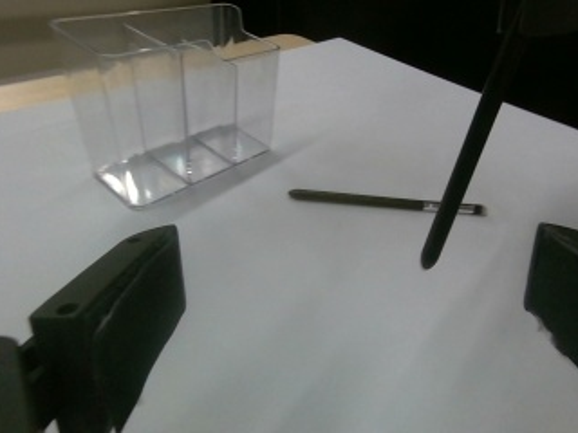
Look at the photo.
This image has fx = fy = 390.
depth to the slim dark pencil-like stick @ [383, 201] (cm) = 29
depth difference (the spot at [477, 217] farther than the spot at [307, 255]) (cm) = 5
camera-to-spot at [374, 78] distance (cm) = 49
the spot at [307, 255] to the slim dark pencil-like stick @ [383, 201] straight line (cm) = 8
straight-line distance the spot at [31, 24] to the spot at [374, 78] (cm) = 124
